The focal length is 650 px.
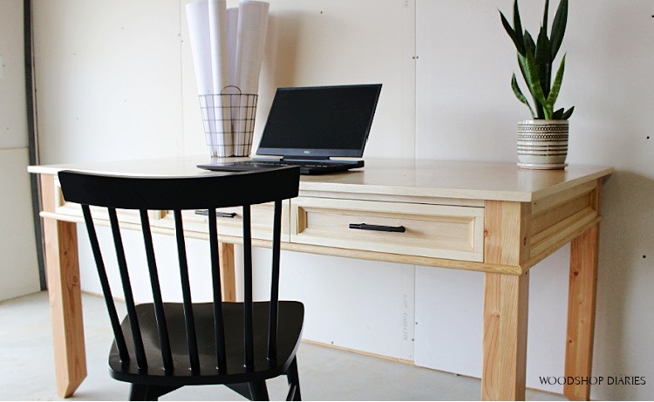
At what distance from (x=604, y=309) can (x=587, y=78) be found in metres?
0.68

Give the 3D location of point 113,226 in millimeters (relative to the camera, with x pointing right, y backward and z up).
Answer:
(-375, -1151, -45)

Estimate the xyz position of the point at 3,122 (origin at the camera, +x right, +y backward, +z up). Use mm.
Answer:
(-1530, -3098, 372)

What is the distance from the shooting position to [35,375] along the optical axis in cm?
224

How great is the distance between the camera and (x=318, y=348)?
8.09 ft

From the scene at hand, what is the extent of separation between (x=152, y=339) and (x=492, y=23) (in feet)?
4.51

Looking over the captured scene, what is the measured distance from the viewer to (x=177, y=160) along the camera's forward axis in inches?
88.8

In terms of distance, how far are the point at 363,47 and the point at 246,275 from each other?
1304 mm

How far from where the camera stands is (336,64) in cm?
232

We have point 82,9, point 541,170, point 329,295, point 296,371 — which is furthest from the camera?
point 82,9

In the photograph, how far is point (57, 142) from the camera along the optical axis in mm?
3193

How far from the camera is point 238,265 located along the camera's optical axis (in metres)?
2.62

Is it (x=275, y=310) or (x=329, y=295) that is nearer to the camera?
(x=275, y=310)

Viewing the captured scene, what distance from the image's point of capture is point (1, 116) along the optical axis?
3088 mm

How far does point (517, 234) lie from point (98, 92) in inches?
90.5

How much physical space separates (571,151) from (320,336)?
1143 mm

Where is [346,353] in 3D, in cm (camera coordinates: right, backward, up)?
(7, -241, -56)

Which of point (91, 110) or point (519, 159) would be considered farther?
point (91, 110)

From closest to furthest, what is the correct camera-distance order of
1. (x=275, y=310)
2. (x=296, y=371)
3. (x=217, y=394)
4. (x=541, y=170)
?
(x=275, y=310), (x=296, y=371), (x=541, y=170), (x=217, y=394)

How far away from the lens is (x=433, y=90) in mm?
2135

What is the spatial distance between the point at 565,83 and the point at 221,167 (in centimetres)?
103

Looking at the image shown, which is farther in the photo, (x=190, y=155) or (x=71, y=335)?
(x=190, y=155)

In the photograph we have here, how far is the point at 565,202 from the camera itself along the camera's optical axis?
162 cm
